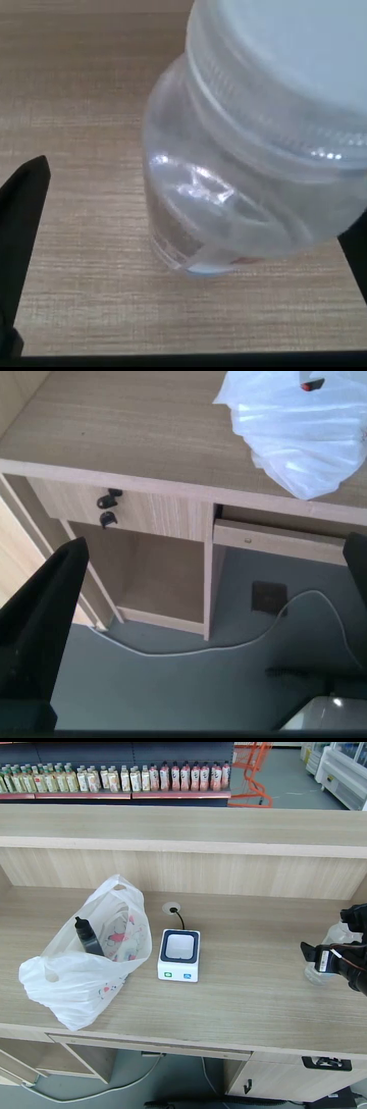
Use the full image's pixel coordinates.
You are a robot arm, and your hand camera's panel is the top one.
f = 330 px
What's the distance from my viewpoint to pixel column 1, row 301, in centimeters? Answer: I'd estimate 7.7 centimeters.
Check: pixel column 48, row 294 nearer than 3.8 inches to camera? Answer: nope
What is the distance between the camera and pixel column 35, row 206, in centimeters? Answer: Roughly 10.0 centimeters from the viewpoint.
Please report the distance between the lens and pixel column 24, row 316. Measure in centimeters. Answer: Its depth is about 20.1 centimeters.
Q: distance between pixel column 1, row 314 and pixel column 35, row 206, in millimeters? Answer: Just about 35 millimeters.
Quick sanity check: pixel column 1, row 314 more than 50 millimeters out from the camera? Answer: yep
